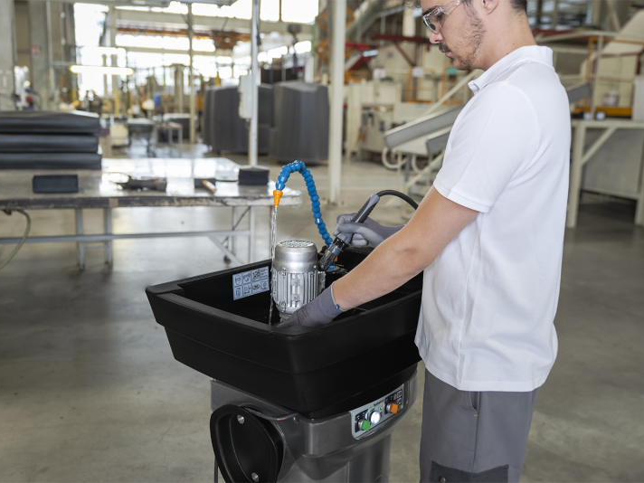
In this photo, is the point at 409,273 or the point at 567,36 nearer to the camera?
the point at 409,273

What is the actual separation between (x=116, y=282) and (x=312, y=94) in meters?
6.42

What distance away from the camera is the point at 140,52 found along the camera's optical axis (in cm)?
2111

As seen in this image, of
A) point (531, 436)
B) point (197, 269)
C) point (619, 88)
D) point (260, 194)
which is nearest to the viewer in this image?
point (531, 436)

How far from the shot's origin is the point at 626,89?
7.56 meters

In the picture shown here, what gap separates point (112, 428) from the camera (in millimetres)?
2055

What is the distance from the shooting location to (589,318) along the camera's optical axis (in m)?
3.31

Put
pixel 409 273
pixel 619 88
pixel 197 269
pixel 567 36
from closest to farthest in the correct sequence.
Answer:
pixel 409 273, pixel 197 269, pixel 567 36, pixel 619 88

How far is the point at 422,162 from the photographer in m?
10.5

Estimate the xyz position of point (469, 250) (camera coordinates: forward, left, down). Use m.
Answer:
(0.97, -0.25, 0.01)

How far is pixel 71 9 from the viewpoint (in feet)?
44.4

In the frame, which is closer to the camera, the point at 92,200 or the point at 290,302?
the point at 290,302

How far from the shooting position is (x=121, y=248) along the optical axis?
4688 millimetres

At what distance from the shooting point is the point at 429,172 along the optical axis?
5898 mm

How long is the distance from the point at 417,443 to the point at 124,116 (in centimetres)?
1096

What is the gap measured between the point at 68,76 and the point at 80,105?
3.97 m

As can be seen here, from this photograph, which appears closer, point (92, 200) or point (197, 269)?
point (92, 200)

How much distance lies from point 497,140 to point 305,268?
43 cm

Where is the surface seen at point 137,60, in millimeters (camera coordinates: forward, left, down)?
(21235, 6978, -6841)

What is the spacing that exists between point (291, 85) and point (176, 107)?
1061cm

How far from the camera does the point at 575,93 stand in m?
5.53

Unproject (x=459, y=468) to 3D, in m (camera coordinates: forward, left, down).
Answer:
(1.03, -0.25, 0.42)

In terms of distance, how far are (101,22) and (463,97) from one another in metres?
9.42
